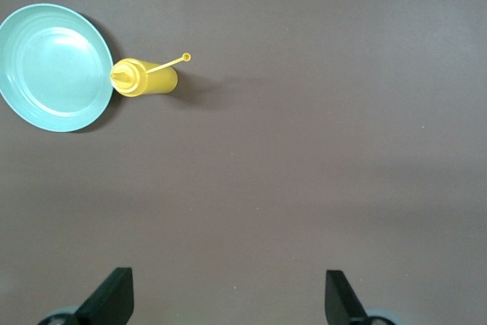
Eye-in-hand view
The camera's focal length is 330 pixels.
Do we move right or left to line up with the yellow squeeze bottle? Left.
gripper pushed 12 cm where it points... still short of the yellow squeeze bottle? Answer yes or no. Yes.
